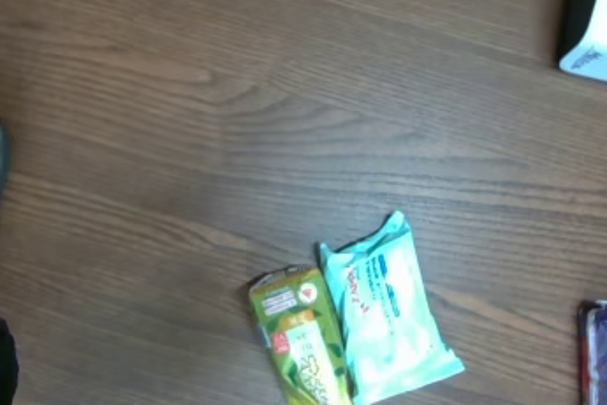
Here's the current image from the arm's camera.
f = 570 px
Distance from the fingertips to the green packet at (289, 294): 328 millimetres.
